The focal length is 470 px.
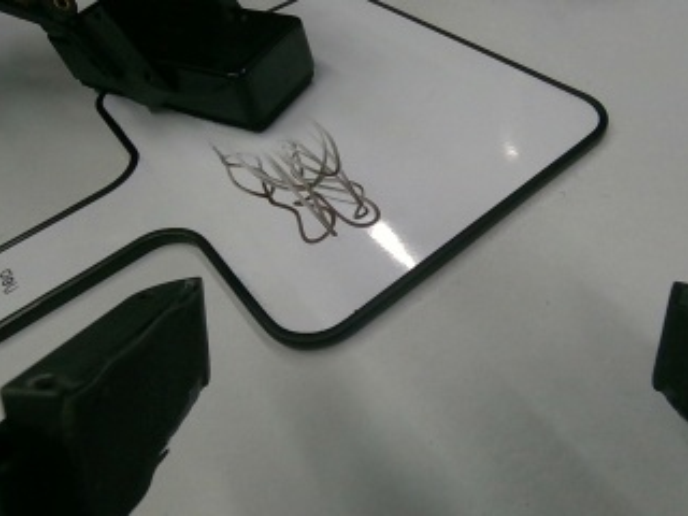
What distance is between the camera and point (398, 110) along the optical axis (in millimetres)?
205

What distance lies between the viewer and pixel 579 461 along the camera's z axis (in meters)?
0.114

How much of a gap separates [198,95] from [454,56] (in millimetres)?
121

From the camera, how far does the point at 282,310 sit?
0.153 meters

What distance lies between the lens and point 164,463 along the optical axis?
0.134 metres

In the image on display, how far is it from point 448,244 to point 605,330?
5.5 centimetres

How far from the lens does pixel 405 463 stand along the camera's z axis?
0.122 meters

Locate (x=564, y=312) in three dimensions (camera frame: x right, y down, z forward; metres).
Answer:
(0.068, 0.017, 0.139)

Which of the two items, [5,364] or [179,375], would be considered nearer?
[179,375]

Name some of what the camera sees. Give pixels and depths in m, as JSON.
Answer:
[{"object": "scribble", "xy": [297, 183], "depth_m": 0.187}]

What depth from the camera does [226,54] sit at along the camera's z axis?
0.198 m

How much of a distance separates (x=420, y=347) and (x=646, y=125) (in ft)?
0.439

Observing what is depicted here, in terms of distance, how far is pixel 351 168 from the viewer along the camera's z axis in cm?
18.8

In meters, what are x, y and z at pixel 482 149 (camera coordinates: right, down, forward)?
(0.055, -0.043, 0.182)

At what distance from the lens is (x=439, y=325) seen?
0.144 m

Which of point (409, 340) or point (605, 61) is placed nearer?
point (409, 340)

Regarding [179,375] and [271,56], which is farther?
[271,56]

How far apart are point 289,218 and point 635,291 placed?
0.393 ft
